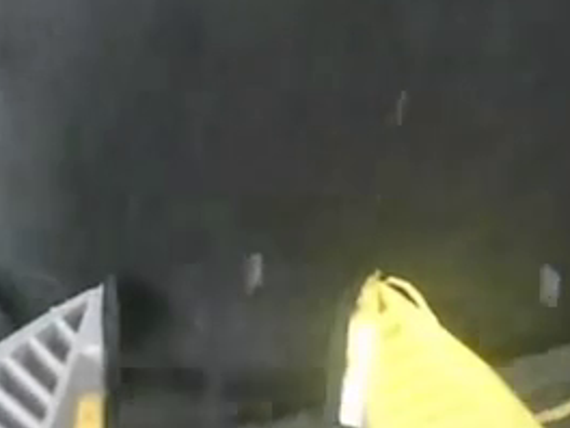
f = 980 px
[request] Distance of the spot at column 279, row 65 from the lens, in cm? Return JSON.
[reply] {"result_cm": 11.4}
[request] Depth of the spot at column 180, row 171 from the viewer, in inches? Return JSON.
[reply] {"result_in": 4.7}
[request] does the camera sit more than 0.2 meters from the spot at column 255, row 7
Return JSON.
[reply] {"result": false}
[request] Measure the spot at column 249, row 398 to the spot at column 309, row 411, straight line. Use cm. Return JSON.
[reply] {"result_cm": 0.8}
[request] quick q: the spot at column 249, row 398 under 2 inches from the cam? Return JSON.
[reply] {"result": false}
